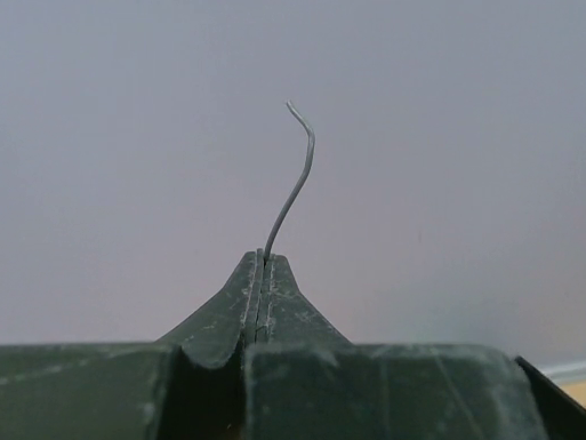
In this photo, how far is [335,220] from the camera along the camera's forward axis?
24.04 inches

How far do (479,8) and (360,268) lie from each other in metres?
0.36

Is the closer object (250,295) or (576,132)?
(250,295)

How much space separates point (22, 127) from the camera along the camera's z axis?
501 millimetres

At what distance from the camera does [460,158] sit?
0.58m

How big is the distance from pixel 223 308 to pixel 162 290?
1.882ft

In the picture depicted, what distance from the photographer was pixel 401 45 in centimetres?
50.3

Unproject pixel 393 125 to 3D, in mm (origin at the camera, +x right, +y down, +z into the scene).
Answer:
(124, -117, 551)

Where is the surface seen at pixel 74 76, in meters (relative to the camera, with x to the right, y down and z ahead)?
(-0.240, -0.158, 0.480)

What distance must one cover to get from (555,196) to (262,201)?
0.41 m

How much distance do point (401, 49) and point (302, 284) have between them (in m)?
0.34

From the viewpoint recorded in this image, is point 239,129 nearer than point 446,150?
Yes

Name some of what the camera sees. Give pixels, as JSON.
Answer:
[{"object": "single dark strand", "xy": [305, 170]}]

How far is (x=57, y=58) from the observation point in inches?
18.50

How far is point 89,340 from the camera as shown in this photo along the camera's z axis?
66.6 cm

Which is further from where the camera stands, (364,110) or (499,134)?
(499,134)

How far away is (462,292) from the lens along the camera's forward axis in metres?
0.71

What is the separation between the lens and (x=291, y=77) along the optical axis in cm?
50.7
